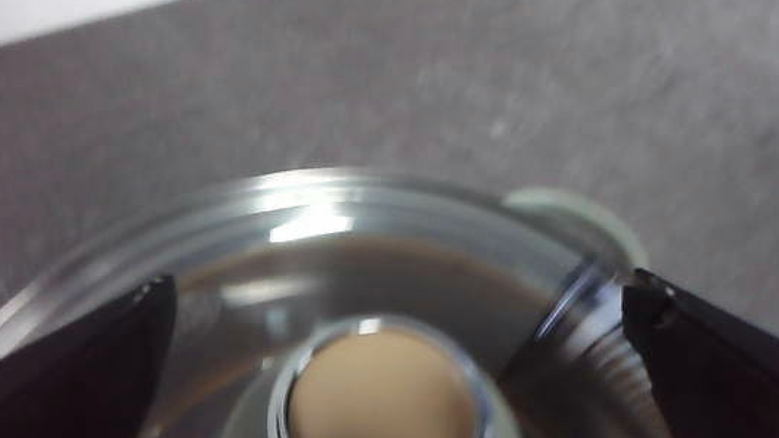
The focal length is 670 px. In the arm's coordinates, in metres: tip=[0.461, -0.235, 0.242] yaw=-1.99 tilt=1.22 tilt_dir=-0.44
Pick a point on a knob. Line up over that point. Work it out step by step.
Knob: pixel (379, 418)
Where the gripper would land: (393, 378)
Offset right in the picture ≈ -0.003 m
Offset up in the picture ≈ -0.009 m
Picture right, in the arm's axes = (cos(yaw), sin(yaw)) = (cos(-1.99), sin(-1.99)) = (-0.407, -0.913)
Picture up, in the arm's axes = (-sin(yaw), cos(yaw)) = (0.913, -0.407)
Move = offset right × picture right + offset up × picture up = -0.003 × (-0.407, -0.913) + (-0.009) × (0.913, -0.407) = (-0.007, 0.006) m
Goal = tip + move = (0.461, -0.235) + (-0.007, 0.006) = (0.454, -0.229) m
Distance to move = √((-0.007)² + 0.006²) = 0.009 m
Lined up before moving (within 0.02 m)? 0.009 < 0.02, so yes
